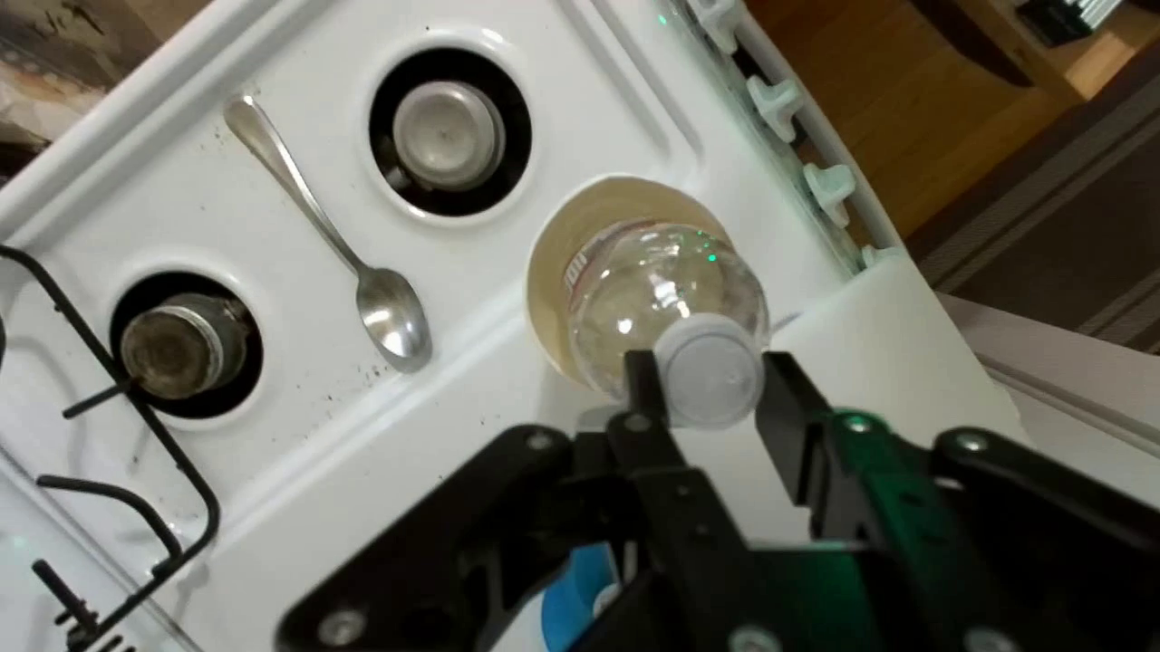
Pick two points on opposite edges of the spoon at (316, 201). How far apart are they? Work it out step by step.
True size ≈ 19.9 cm
Edge pixels: (245, 95), (425, 363)
Apparent size = √((425 - 245)² + (363 - 95)²) = 323 px
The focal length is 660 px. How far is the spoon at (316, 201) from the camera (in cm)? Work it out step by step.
Depth = focal length × true size / apparent size = 660 × 19.9 / 323 = 40.7 cm
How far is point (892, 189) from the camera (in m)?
1.31
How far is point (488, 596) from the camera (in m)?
0.10
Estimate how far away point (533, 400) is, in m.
0.43
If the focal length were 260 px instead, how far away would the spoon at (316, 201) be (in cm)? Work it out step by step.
Depth = focal length × true size / apparent size = 260 × 19.9 / 323 = 16.0 cm
